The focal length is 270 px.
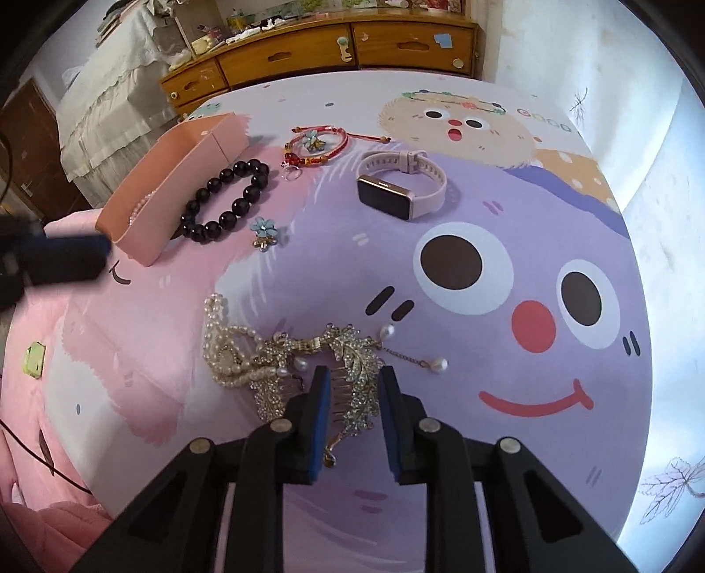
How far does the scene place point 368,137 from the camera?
0.220m

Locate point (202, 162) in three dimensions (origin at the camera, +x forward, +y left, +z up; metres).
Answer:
(0.209, 0.150, 0.140)

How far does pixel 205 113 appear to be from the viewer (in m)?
0.345

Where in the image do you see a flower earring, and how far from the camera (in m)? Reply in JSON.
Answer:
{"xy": [265, 232], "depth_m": 0.181}

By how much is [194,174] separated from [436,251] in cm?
23.2

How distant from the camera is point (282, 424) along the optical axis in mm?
78

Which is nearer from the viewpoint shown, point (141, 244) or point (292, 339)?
point (292, 339)

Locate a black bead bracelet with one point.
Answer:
[225, 199]

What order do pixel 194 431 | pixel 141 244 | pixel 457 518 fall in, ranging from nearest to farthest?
pixel 457 518 → pixel 194 431 → pixel 141 244

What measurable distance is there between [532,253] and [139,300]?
32.7cm

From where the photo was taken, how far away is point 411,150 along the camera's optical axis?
210 mm

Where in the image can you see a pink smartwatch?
(401, 185)

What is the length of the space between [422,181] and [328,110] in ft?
0.567

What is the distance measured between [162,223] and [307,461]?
0.793ft

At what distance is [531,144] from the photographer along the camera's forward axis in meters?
0.202

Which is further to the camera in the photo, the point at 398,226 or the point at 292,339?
the point at 398,226

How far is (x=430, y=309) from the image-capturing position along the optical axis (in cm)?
15.1

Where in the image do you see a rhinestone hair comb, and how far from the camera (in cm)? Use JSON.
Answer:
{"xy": [348, 375], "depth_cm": 12.9}

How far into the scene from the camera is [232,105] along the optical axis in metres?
0.333

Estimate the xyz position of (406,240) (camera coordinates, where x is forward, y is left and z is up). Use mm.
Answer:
(172, -35, 42)

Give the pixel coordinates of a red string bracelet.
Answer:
(315, 146)

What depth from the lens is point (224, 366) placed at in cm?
14.8

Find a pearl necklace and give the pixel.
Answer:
(229, 348)
